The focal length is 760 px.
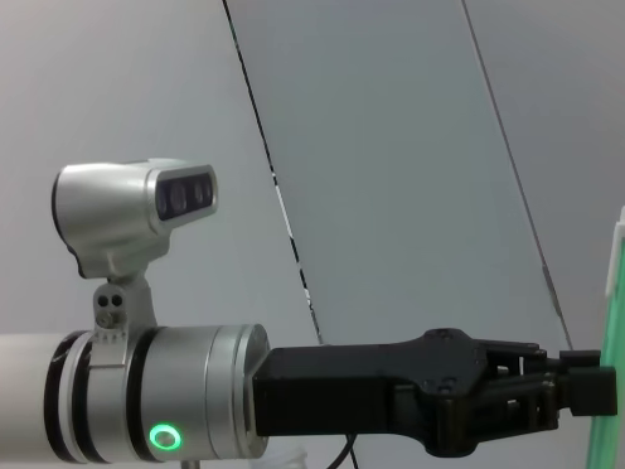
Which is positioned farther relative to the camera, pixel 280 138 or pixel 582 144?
pixel 280 138

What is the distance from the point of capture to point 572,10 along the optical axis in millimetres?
598

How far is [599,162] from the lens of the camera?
60.4cm

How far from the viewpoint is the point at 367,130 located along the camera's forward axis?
847 millimetres

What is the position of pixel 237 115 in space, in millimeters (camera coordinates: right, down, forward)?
(-100, -159, 1025)

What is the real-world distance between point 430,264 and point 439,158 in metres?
0.116

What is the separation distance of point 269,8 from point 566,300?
0.534 meters

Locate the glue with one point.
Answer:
[611, 332]

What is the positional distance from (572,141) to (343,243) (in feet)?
1.197

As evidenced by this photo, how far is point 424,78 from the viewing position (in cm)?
75.5

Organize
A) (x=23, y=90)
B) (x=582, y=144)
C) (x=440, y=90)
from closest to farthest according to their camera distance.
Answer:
(x=582, y=144) → (x=440, y=90) → (x=23, y=90)

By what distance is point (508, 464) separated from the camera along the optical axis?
2.499 ft

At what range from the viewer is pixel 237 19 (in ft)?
3.388

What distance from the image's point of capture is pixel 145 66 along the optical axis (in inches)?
38.56

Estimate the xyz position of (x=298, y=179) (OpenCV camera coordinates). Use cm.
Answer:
(-1.9, -7.1, 98.7)

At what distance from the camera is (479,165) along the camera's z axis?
71.5cm

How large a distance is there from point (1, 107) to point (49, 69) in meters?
0.073

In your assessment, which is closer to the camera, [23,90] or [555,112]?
[555,112]
